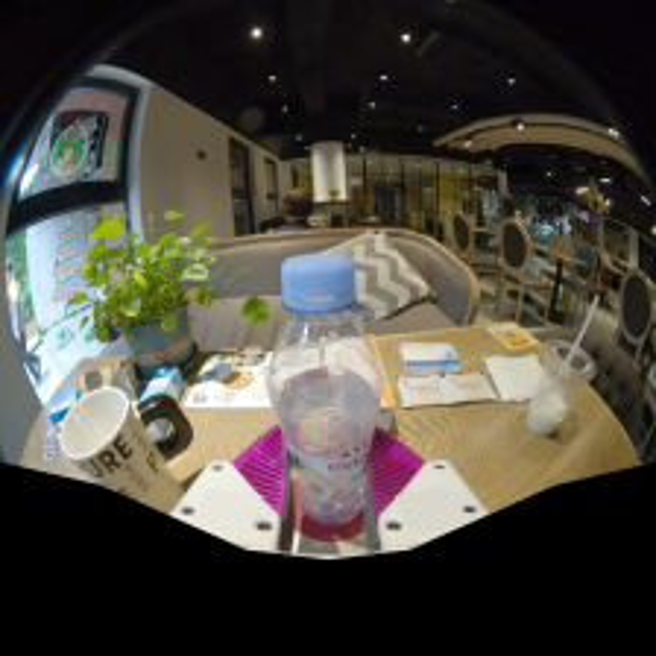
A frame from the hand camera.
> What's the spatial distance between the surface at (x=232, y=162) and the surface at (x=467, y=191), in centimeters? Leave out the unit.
555.4
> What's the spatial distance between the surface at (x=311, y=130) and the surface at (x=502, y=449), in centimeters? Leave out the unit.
539.5
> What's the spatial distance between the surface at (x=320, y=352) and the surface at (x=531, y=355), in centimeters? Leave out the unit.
49.6
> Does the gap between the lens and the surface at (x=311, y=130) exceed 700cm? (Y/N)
N.
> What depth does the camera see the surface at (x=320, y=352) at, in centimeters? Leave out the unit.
9.5
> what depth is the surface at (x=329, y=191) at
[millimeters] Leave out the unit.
4583
